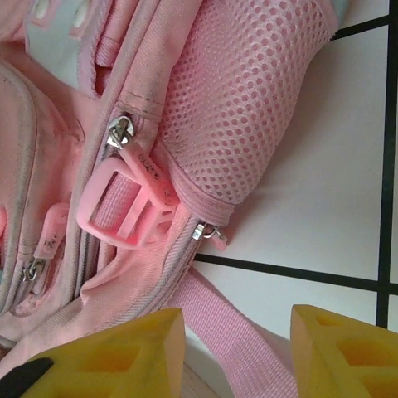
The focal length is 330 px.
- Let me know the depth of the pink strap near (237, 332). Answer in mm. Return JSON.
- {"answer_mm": 148}
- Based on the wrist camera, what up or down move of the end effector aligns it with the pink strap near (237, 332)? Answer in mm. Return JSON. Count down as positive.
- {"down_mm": 47}
